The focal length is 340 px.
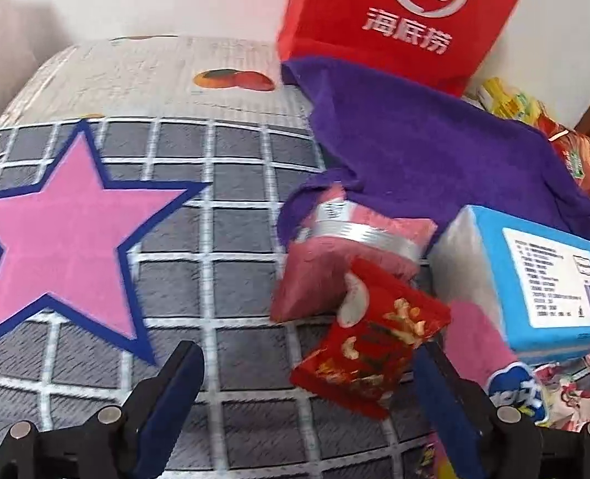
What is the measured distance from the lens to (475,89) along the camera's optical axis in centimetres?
46.9

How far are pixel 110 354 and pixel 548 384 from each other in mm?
263

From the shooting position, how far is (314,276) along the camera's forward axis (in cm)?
15.7

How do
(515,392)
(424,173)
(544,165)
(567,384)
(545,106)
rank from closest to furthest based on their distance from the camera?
(515,392) < (567,384) < (424,173) < (544,165) < (545,106)

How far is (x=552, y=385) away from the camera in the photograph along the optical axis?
0.160 meters

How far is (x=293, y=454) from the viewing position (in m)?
0.132

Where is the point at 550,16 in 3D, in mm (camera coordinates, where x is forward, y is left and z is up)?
(347, -416, 383)

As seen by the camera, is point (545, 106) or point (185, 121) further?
point (545, 106)

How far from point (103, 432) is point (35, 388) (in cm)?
10.1

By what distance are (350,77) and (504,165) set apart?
0.206 m

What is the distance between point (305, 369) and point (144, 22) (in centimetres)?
43.3

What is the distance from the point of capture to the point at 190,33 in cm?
36.4

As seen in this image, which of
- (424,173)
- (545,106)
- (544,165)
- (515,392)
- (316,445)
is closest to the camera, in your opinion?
(515,392)

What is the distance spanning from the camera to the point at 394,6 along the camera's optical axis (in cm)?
26.6

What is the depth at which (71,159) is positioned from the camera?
20.2 cm

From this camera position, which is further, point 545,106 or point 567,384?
point 545,106

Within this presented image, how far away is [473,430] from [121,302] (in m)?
0.164

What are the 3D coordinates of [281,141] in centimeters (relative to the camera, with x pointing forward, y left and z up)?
(25.9, 1.1, 7.7)

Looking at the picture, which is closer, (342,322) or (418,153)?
(342,322)

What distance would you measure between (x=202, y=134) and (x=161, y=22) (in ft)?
0.794

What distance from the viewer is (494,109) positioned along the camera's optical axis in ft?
1.391

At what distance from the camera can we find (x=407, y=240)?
6.57 inches

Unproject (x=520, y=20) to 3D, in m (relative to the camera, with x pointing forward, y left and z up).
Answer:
(0.364, -0.352, 0.359)
